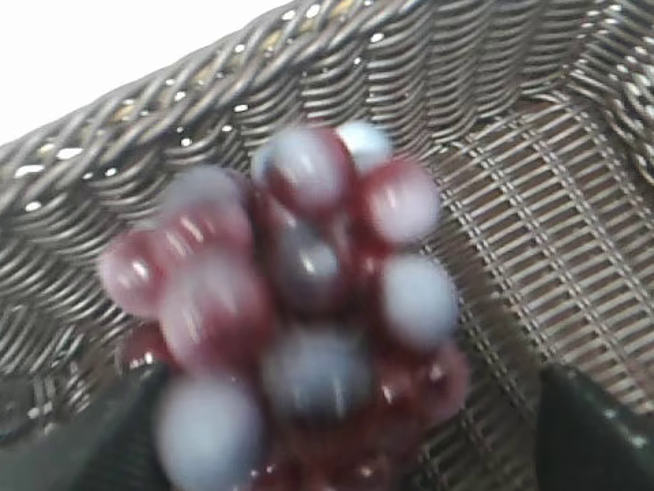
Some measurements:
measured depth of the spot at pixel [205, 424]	4.3 in
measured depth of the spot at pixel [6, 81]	11.1 in
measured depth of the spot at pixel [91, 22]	11.5 in
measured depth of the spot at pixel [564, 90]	11.6 in
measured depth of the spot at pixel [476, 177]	11.3 in
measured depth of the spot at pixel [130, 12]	11.6 in
